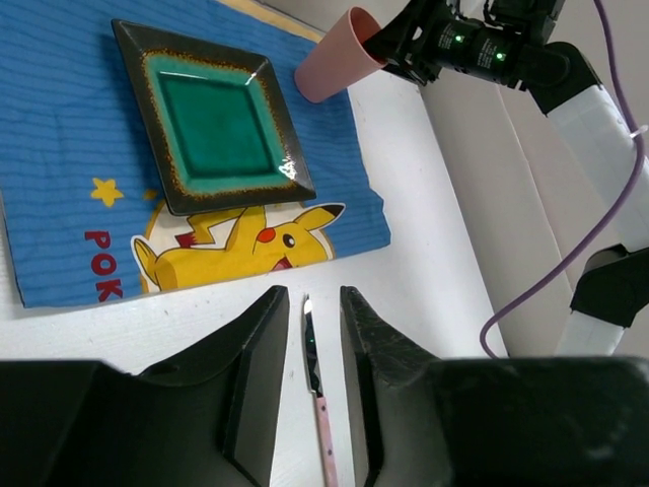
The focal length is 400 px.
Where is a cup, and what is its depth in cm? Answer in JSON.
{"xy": [339, 61], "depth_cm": 53.1}
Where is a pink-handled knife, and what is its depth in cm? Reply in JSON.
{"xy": [309, 335], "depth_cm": 47.0}
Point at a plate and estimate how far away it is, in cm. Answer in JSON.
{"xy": [224, 141], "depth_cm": 45.7}
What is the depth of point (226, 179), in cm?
43.9
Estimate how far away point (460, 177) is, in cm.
91.9
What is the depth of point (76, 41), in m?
0.371
